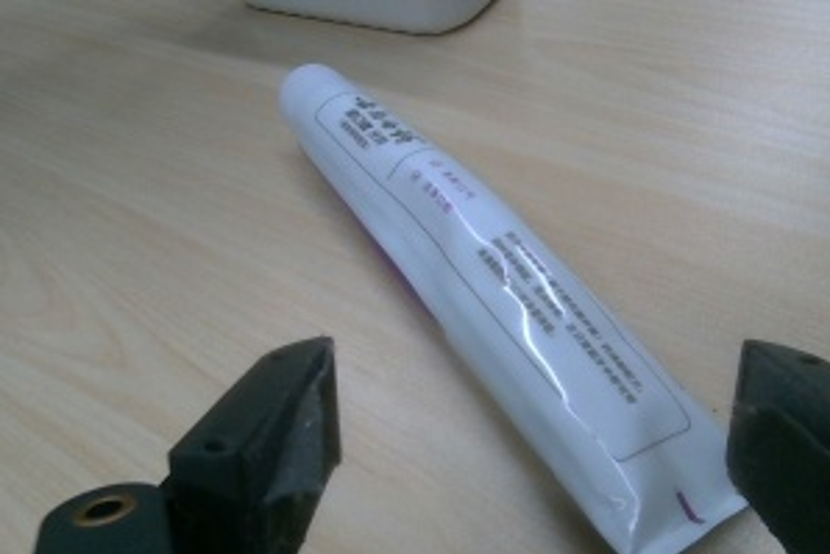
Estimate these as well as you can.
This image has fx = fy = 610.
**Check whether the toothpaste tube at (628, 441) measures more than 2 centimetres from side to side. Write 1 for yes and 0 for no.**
1

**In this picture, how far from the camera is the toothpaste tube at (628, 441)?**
11.8 centimetres

